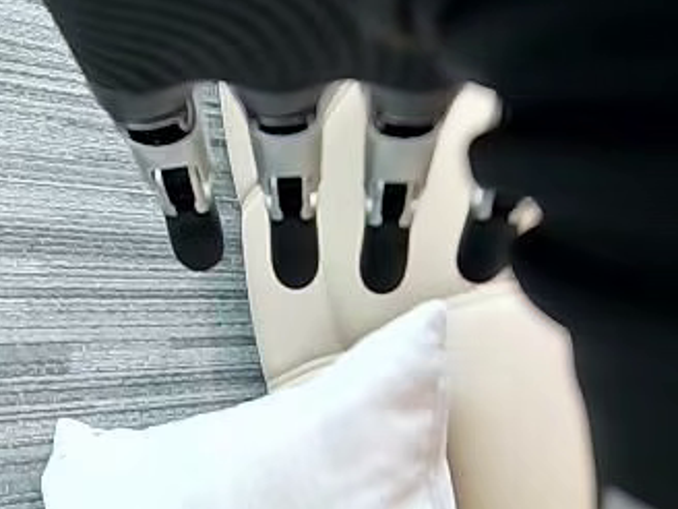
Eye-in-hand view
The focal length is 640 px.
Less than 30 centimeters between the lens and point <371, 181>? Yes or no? yes
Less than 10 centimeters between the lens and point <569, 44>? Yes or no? yes
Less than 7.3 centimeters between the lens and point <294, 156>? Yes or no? no
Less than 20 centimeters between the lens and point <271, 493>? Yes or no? no
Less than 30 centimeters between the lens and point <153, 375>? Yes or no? no
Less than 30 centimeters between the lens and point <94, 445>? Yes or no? no
